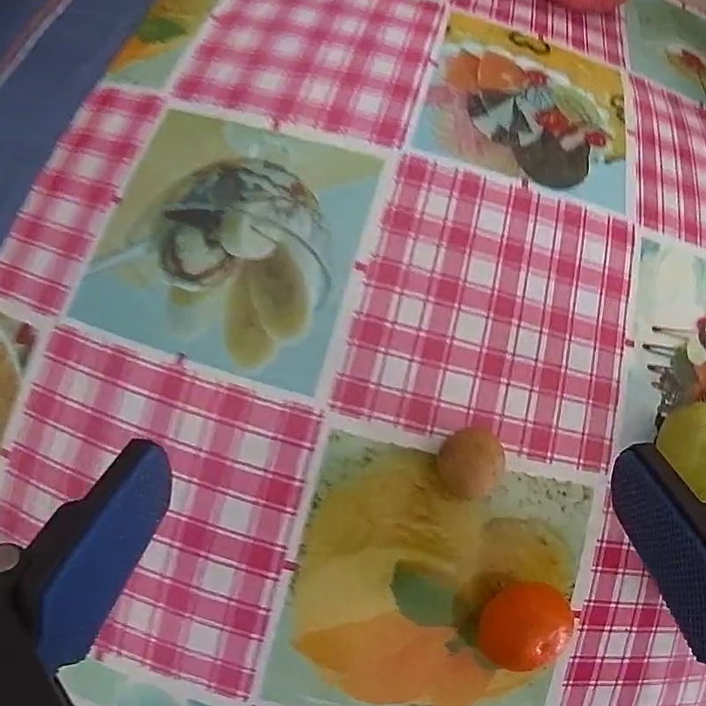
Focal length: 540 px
<question>Please report the distance between the lens and the tangerine seen at (527, 619).
a) 26 cm
b) 44 cm
c) 16 cm
d) 9 cm</question>
<answer>c</answer>
<question>Determine whether the small brown fruit seen at (468, 458) is narrower than 1 cm.
a) No
b) Yes</question>
<answer>a</answer>
<question>What depth does the camera see the small brown fruit seen at (468, 458) at?
a) 30 cm
b) 18 cm
c) 11 cm</question>
<answer>b</answer>
